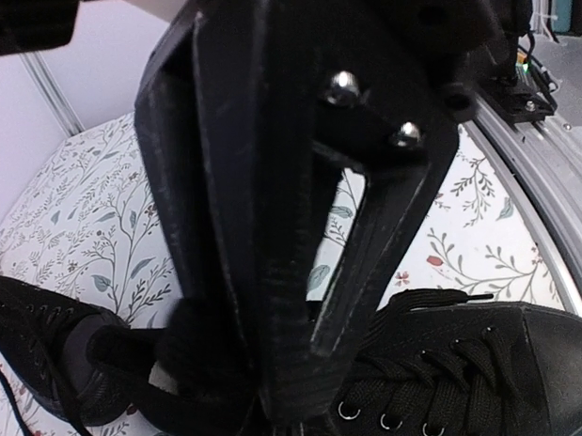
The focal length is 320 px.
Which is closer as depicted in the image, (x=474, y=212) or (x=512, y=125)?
(x=474, y=212)

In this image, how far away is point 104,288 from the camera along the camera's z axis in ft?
0.800

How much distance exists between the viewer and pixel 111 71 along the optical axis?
52.4 cm

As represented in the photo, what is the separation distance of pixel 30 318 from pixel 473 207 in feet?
1.106

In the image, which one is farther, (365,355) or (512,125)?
(512,125)

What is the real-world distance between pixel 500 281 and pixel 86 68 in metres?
0.734

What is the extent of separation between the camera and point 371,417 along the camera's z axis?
0.322 feet

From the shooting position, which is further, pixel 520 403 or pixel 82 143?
pixel 82 143

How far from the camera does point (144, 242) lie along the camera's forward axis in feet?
0.894

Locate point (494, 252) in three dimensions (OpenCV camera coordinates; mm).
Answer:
(135, 23, 183)

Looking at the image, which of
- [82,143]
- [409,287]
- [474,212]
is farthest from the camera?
[82,143]

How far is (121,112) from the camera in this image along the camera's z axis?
592mm

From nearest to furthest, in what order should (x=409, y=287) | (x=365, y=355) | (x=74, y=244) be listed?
(x=365, y=355) → (x=409, y=287) → (x=74, y=244)

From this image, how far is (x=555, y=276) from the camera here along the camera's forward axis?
0.174 meters

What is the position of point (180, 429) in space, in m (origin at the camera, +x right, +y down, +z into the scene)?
(-0.050, 0.096, 0.118)

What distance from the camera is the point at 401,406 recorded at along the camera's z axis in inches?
3.77

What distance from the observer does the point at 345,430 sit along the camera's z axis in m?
0.098

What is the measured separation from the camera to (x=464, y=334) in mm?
122

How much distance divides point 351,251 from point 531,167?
0.254 meters

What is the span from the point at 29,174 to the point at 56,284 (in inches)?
15.37

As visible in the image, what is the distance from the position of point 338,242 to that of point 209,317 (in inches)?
6.32

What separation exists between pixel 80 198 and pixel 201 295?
15.67 inches

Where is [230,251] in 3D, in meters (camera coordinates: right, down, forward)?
(-0.010, 0.005, 0.051)
